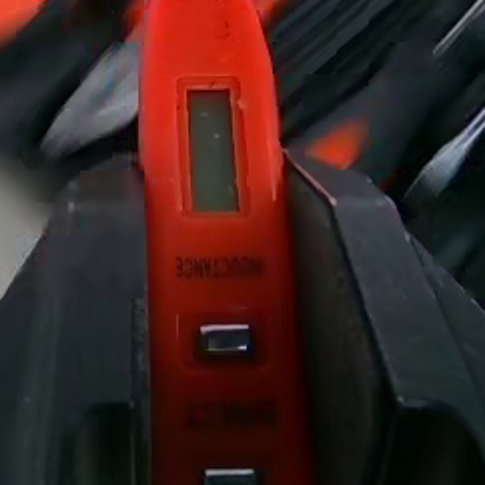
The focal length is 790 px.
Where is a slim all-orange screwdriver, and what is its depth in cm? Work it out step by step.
Pixel: (219, 201)
Opposite edges: (145, 181), (284, 177)
Apparent size = √((284 - 145)² + (181 - 177)²) = 139 px
Physical size ≈ 1.5 cm
Depth = focal length × physical size / apparent size = 790 × 1.5 / 139 = 8.5 cm
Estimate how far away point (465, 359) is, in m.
0.061
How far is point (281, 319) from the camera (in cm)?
7.8
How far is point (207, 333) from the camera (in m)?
0.078
